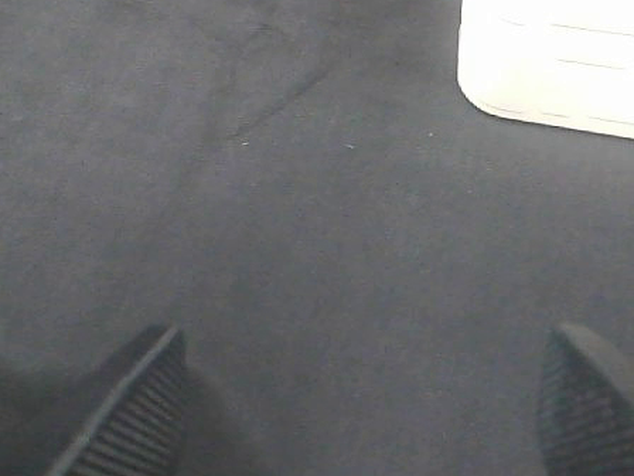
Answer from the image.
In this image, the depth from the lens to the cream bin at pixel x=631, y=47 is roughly 33.3 cm.
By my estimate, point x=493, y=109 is 40.8 cm from the camera.
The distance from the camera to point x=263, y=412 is 33.3 cm.
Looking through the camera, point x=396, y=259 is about 36.8 cm away.
